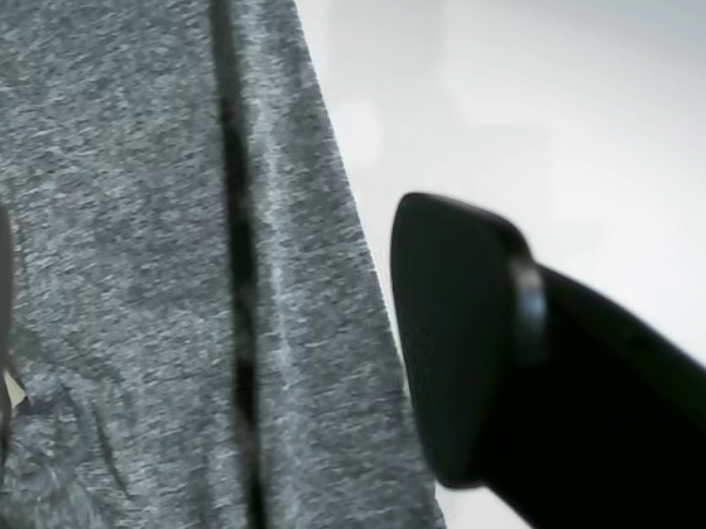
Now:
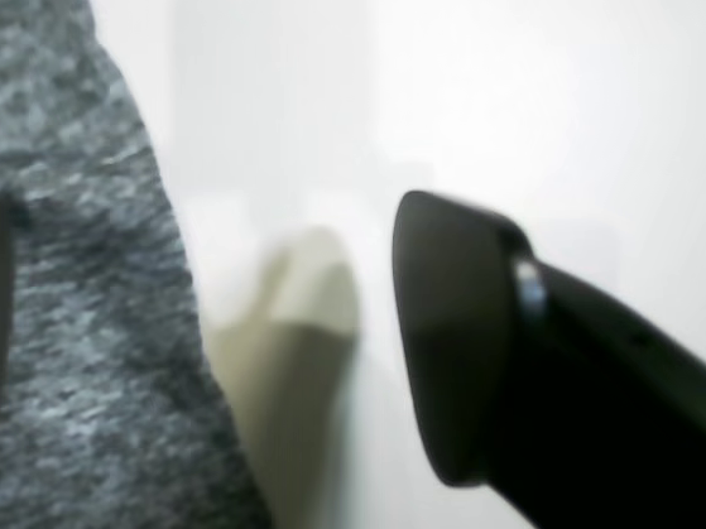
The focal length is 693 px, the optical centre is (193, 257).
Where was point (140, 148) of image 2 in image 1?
out of view
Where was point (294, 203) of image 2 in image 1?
out of view
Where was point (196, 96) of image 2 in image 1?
[467, 521]
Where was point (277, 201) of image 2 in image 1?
out of view
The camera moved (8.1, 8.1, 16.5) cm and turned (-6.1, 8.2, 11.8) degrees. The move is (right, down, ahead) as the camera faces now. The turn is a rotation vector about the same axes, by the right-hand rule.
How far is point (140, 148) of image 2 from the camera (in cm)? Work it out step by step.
In image 1: out of view, so can't triangulate
Depth ≈ 12.0 cm
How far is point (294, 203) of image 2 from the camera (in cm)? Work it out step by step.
In image 1: out of view, so can't triangulate
Depth ≈ 12.4 cm
